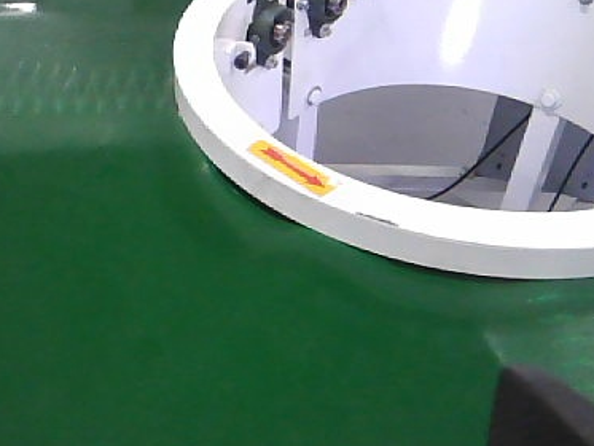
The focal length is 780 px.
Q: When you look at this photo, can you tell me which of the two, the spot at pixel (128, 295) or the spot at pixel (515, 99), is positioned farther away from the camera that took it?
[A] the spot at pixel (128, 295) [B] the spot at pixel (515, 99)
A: [B]
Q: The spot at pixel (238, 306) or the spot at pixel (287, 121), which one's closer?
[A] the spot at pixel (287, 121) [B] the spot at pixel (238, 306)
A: [B]
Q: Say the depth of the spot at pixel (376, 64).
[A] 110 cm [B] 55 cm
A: [A]
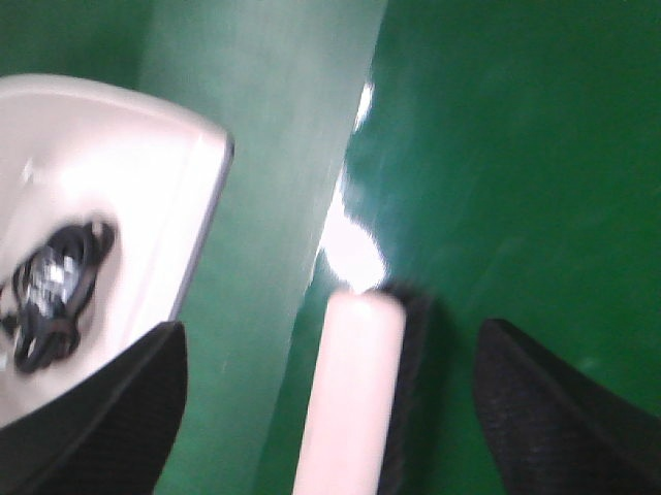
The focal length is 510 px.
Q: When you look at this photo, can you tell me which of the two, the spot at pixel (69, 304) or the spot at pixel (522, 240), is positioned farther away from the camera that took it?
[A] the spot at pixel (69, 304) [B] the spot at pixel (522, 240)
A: [A]
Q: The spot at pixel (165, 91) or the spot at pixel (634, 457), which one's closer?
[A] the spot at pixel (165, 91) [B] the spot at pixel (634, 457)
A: [B]
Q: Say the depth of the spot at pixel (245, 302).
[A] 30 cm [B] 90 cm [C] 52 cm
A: [A]
